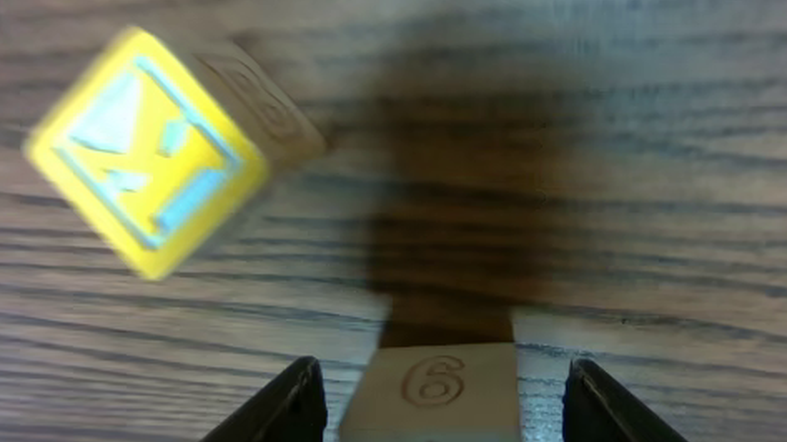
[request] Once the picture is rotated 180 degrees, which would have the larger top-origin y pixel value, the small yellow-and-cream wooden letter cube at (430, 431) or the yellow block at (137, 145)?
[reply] the yellow block
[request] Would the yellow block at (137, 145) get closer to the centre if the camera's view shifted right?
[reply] no
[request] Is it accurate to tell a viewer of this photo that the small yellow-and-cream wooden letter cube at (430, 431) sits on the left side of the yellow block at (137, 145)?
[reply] no
